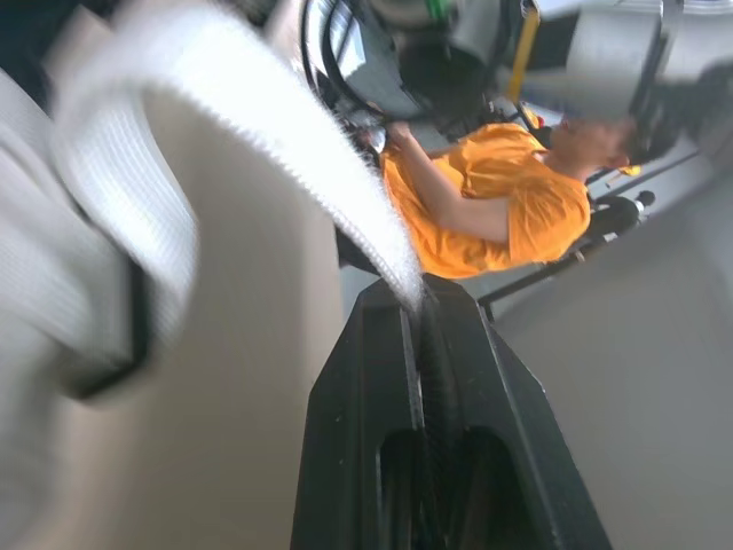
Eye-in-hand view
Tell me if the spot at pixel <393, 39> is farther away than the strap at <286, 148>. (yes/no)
yes
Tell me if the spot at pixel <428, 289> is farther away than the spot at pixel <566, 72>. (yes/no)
no
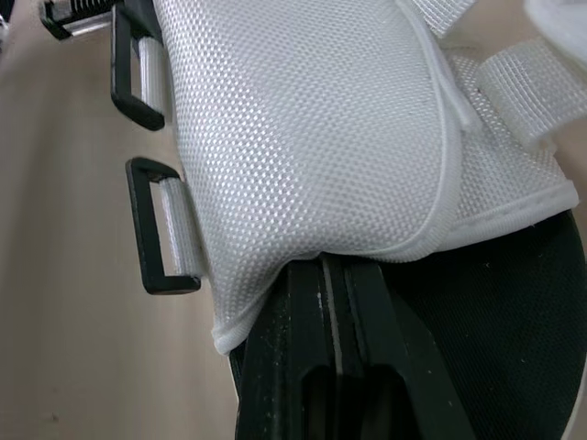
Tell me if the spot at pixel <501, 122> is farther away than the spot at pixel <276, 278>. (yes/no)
yes
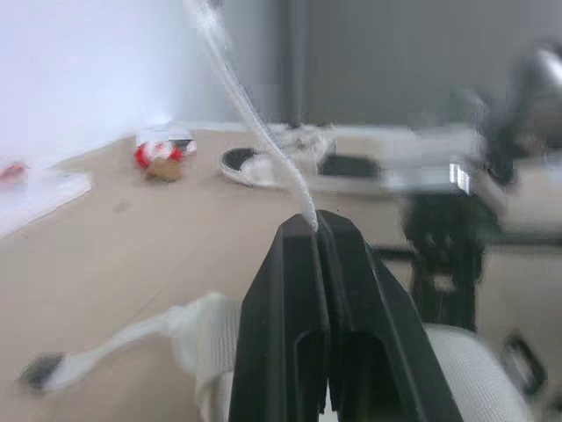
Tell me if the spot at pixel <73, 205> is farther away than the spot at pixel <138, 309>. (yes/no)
yes
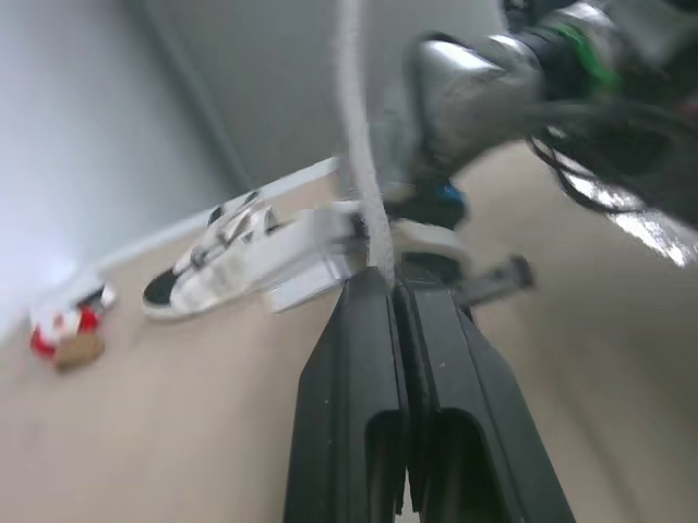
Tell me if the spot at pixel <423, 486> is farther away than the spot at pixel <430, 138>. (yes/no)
no
